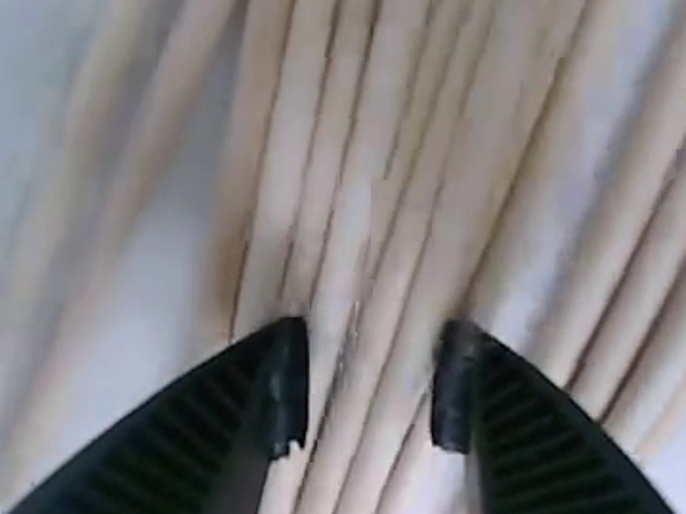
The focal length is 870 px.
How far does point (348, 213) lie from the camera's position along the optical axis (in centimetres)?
13.0

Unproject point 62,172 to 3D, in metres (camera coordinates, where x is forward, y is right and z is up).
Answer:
(0.131, -0.043, 0.013)

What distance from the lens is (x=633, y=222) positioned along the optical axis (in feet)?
0.413

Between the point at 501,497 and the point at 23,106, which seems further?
the point at 23,106

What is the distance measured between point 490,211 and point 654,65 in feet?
0.098

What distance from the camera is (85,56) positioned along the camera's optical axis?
12.1 centimetres

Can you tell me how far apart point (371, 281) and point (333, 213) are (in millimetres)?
13

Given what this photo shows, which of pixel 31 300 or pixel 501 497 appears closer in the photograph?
pixel 501 497

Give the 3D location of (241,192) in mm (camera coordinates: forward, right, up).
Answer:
(131, -15, 10)

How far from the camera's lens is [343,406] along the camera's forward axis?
14.7cm

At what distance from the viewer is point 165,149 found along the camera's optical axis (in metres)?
0.129

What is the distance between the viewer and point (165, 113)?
0.412 ft

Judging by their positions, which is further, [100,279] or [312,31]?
[100,279]

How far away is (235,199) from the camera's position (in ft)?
0.434

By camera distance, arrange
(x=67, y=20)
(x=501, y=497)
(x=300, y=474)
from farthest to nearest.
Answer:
(x=300, y=474)
(x=67, y=20)
(x=501, y=497)

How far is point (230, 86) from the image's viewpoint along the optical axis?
0.400 feet

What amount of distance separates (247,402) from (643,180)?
63 millimetres

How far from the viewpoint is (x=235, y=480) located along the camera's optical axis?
10.8cm

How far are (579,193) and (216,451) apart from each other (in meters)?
0.063

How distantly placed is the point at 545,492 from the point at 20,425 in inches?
4.04

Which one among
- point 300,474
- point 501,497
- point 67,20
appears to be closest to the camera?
point 501,497

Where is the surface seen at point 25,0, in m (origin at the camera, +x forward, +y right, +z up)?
(0.118, -0.044, 0.035)

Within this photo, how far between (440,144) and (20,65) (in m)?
0.061
